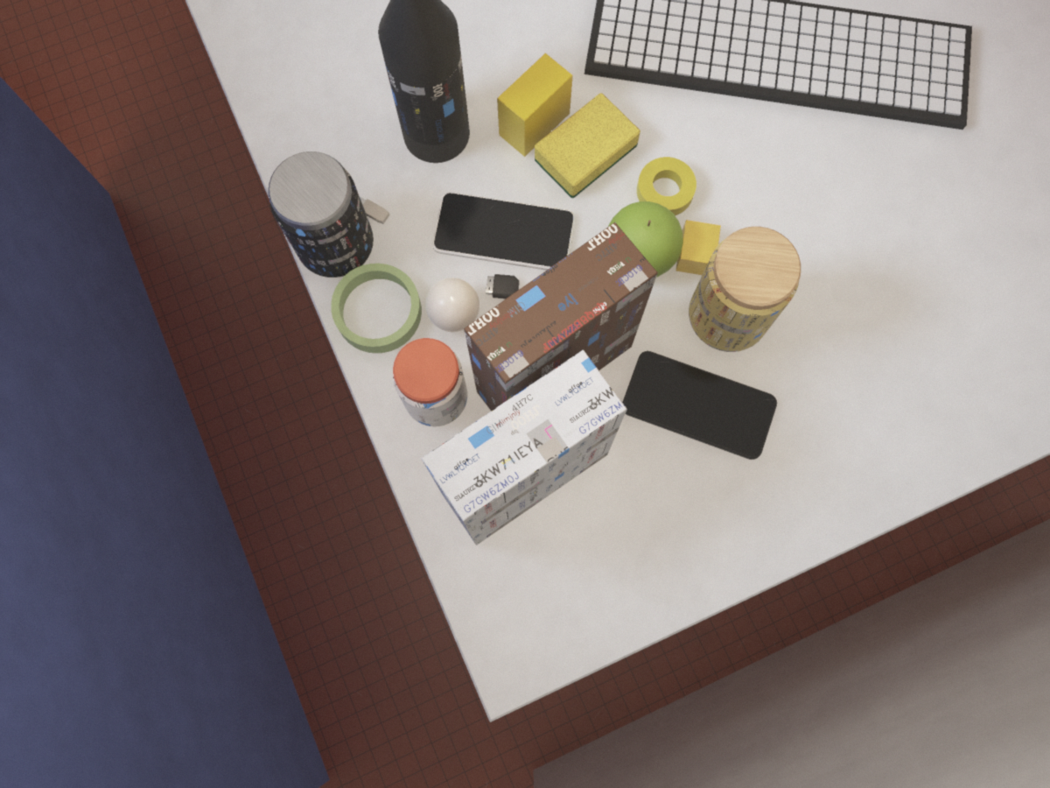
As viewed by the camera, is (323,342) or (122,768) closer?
(122,768)

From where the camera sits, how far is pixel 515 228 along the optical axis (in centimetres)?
103.6

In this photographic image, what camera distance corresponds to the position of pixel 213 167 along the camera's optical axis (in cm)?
178.6

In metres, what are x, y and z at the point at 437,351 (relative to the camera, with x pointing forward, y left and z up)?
(0.899, 0.084, 0.040)

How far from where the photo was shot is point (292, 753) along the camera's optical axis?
137.7cm

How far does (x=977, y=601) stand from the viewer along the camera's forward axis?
45.44 inches

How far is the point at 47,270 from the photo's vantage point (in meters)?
1.238

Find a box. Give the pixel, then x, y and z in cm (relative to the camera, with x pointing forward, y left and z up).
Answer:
(527, 446), at (77.7, -0.2, -4.3)

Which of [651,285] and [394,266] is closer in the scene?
[651,285]

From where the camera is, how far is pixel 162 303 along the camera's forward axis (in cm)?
171.8

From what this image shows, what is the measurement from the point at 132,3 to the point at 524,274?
1.318 metres

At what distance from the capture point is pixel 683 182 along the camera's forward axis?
103.8cm

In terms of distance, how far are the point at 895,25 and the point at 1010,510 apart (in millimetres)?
912

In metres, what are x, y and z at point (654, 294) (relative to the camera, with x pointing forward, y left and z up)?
(1.025, -0.141, 0.108)

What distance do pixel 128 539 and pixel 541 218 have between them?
0.606 meters

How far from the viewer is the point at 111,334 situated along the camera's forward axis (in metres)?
1.393

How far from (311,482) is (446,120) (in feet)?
2.731

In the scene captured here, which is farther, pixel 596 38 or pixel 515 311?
pixel 596 38
